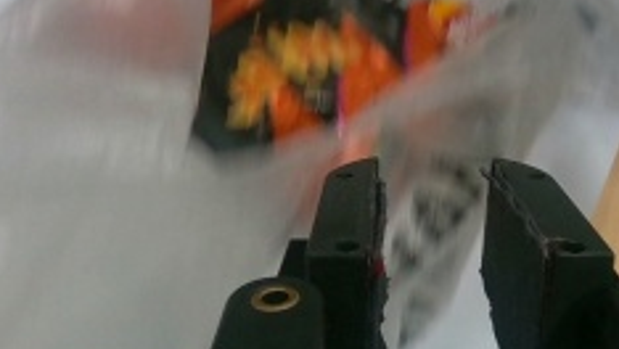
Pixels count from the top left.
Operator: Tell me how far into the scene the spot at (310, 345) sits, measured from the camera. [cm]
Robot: Its depth is about 6.5 centimetres.
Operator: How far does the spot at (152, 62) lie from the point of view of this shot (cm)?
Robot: It's 31.8 centimetres away.
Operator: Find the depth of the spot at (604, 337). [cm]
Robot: Close to 6.6 centimetres.
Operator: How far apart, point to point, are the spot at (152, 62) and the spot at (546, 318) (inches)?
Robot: It comes to 11.1 inches.
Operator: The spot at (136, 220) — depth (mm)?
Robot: Estimated at 254 millimetres.
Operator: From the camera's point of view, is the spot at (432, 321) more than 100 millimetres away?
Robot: Yes
